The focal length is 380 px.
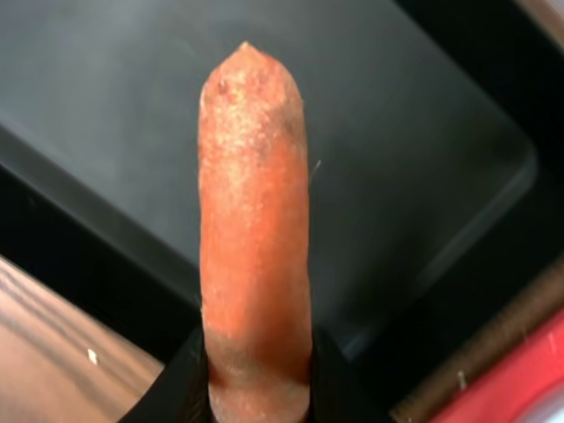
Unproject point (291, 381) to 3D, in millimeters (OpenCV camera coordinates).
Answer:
(2, 36, 81)

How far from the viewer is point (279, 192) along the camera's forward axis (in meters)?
0.075

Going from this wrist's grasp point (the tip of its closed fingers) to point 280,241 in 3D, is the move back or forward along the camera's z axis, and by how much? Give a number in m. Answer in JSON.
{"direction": "back", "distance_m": 0.019}

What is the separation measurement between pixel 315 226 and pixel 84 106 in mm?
120

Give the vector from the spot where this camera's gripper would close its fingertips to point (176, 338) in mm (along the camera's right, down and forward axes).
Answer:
(-46, 28, 88)

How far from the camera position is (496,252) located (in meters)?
0.182

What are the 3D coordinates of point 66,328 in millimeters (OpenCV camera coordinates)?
(-116, 63, 199)

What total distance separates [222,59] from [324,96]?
48 mm

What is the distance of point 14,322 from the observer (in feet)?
0.644

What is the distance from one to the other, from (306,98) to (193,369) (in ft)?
0.430

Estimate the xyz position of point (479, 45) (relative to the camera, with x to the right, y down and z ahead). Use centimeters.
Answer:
(8.0, -6.7, 15.7)

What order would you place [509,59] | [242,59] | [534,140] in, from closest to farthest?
[242,59]
[509,59]
[534,140]

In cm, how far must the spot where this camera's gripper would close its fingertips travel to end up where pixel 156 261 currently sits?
11.0

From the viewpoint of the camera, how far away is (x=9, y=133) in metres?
0.169

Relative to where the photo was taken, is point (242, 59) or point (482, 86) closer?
point (242, 59)

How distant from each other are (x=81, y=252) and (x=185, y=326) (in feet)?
0.203

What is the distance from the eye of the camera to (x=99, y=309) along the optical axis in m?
0.174

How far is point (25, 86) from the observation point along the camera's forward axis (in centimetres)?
16.4

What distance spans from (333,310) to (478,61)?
13.3cm

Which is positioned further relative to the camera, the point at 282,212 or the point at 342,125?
the point at 342,125

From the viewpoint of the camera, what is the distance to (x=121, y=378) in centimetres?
20.9

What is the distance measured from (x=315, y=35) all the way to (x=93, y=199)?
12.7 centimetres

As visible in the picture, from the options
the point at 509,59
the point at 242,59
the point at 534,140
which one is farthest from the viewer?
the point at 534,140

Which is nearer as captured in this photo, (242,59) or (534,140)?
(242,59)

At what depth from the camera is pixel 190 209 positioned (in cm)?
18.3

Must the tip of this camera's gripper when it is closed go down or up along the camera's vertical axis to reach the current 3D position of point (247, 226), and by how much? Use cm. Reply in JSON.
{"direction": "up", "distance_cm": 3.1}

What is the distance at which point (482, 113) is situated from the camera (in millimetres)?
177
